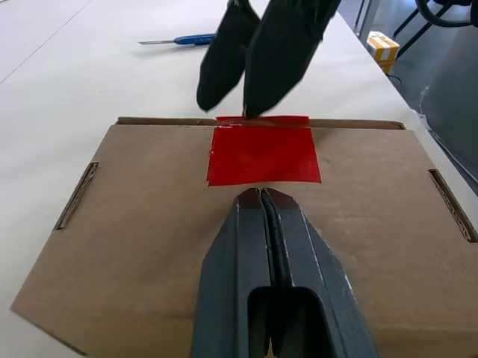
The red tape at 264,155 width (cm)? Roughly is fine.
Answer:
Around 4 centimeters across.
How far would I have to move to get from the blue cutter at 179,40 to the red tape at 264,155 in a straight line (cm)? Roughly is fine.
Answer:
approx 33 centimeters
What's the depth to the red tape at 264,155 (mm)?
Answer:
Looks like 121 millimeters.
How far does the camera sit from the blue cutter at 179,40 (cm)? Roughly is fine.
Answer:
Roughly 39 centimeters.
